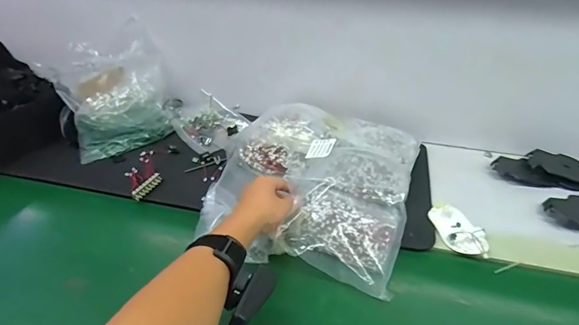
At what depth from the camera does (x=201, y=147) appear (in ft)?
2.51

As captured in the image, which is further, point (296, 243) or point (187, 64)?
point (187, 64)

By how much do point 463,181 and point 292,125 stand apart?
12.49 inches

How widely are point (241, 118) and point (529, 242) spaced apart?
55.6 centimetres

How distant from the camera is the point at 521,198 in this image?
2.144ft

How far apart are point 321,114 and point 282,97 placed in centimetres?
24.3

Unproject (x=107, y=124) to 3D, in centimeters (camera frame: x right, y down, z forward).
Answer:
(-33.7, -7.2, 73.5)

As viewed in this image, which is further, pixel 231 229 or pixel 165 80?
pixel 165 80

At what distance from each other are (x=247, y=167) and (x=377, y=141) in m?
0.23

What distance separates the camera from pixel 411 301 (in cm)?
49.7

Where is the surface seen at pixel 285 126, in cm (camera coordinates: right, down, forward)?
(-0.8, -6.4, 70.0)

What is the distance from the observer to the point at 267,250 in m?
0.56

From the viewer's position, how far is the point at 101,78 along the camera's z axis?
760 millimetres

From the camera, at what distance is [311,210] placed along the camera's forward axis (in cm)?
55.6

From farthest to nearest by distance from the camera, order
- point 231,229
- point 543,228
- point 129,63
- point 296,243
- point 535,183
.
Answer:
point 129,63
point 535,183
point 543,228
point 296,243
point 231,229

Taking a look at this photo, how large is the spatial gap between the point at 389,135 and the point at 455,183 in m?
0.14

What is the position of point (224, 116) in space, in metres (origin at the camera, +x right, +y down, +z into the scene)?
(-0.138, -0.098, 0.841)

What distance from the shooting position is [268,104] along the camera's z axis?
3.019 feet

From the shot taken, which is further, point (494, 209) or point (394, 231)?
point (494, 209)

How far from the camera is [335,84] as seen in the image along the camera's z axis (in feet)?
3.12

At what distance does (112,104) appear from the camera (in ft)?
2.44

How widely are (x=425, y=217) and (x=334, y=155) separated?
17.0 centimetres

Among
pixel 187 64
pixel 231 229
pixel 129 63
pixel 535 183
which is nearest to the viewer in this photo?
pixel 231 229
